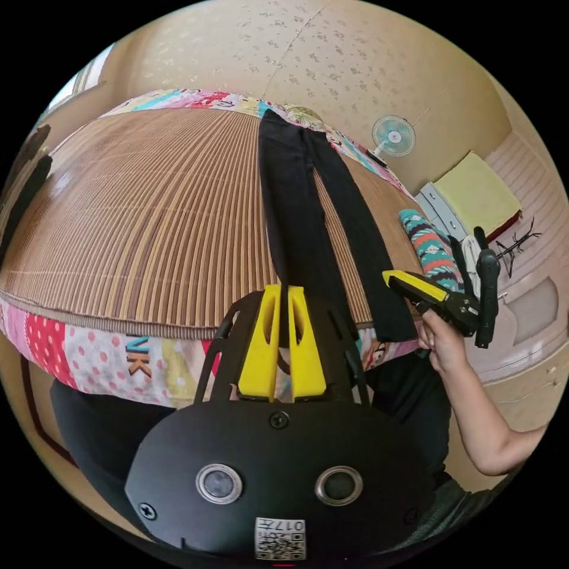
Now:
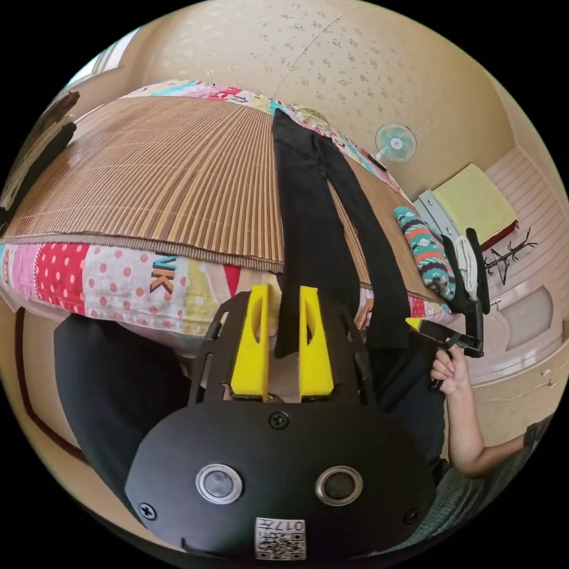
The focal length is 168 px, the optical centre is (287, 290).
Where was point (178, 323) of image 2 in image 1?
[165, 400]
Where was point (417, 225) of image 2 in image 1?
[425, 230]
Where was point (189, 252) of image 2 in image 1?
[161, 331]
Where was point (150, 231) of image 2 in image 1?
[116, 306]
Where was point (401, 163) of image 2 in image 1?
[401, 157]
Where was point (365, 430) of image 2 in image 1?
on the gripper
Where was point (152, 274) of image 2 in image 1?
[127, 358]
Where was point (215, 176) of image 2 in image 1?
[186, 211]
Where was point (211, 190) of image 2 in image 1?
[180, 234]
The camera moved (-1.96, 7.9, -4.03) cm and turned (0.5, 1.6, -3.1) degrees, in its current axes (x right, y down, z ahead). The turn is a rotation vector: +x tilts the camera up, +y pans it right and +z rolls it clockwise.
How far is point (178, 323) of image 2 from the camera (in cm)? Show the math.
Match in image 1: (165, 400)
Lens distortion: too large to triangulate
Depth ~ 17.0 cm
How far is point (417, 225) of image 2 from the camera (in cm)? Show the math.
Match in image 1: (425, 230)
Lens distortion: too large to triangulate
Depth ~ 57.2 cm
